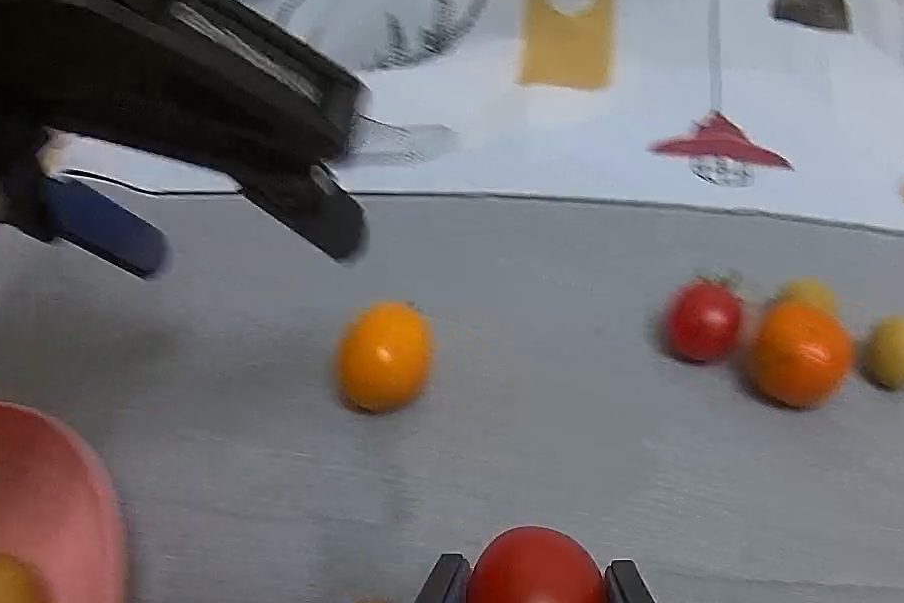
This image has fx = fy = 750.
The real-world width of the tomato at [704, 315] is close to 3.1 cm.
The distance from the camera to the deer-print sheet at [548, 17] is 46.4 cm.
